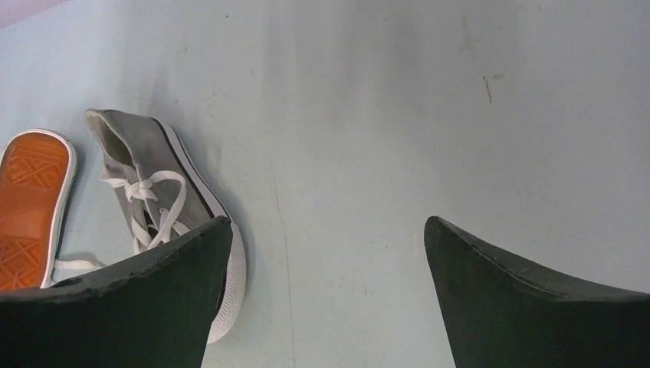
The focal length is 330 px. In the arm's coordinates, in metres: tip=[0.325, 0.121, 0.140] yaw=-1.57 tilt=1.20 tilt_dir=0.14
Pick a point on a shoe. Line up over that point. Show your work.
Shoe: at (170, 203)
Spot straight below the gripper: (386, 250)
Error right in the image ≈ -0.175 m
Error up in the image ≈ 0.043 m
Image right, in the arm's axes = (cos(yaw), sin(yaw)) = (cos(-1.57), sin(-1.57)) = (0.001, -1.000)
Image up, in the arm's axes = (-sin(yaw), cos(yaw)) = (1.000, 0.001)
Move = error right · image right + error up · image up = -0.175 · (0.001, -1.000) + 0.043 · (1.000, 0.001) = (0.043, 0.175) m
Target = tip + move = (0.325, 0.121) + (0.043, 0.175) = (0.368, 0.296) m
Length of the move = √(0.043² + 0.175²) = 0.180 m
Lined up before the move (within 0.02 m)? 0.180 ≥ 0.02, so no
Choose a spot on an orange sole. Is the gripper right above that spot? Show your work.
Orange sole: at (37, 156)
Spot straight below the gripper: (386, 250)
Error right in the image ≈ -0.379 m
Error up in the image ≈ 0.115 m
Image right, in the arm's axes = (cos(yaw), sin(yaw)) = (cos(-1.57), sin(-1.57)) = (0.001, -1.000)
Image up, in the arm's axes = (-sin(yaw), cos(yaw)) = (1.000, 0.001)
Move = error right · image right + error up · image up = -0.379 · (0.001, -1.000) + 0.115 · (1.000, 0.001) = (0.115, 0.379) m
Target = tip + move = (0.325, 0.121) + (0.115, 0.379) = (0.440, 0.500) m
Length of the move = √(0.115² + 0.379²) = 0.396 m
Lined up (within 0.02 m)? 0.396 ≥ 0.02, so no
